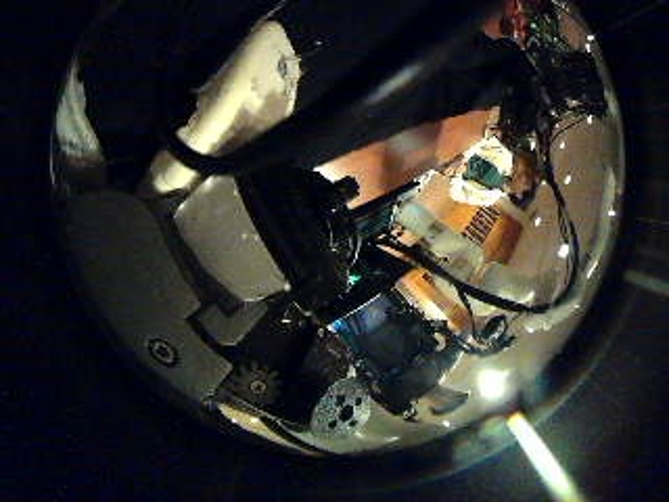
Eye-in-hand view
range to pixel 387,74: 1.3 in
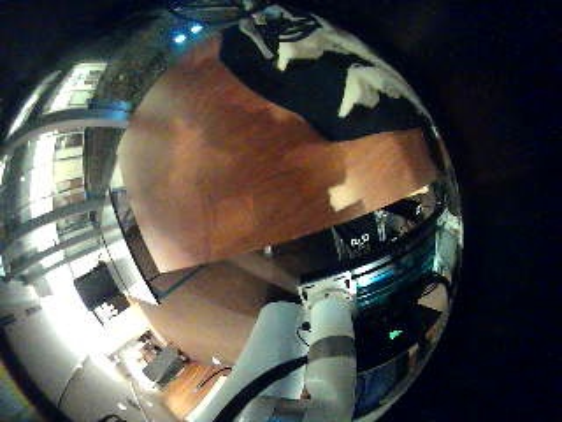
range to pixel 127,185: 17.2 in
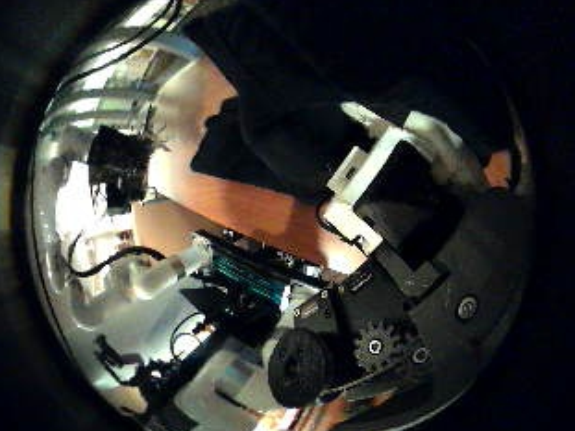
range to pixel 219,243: 19.6 in
